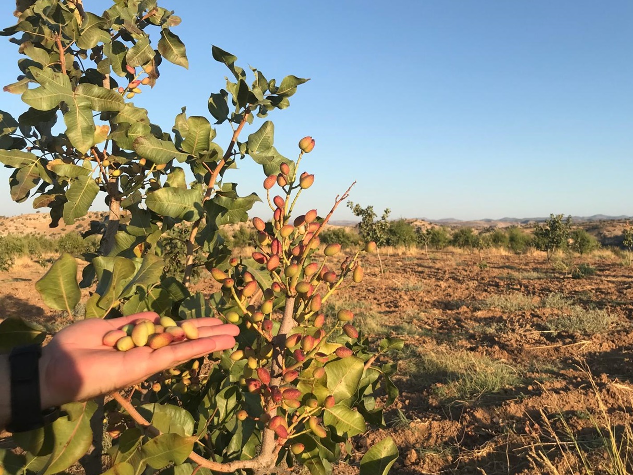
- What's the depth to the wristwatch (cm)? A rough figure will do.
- ~37 centimeters
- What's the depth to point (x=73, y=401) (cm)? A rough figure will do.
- ~39 centimeters
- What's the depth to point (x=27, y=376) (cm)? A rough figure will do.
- ~38 centimeters
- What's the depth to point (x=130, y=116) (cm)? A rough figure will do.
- ~54 centimeters
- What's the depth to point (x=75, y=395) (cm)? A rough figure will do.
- ~39 centimeters
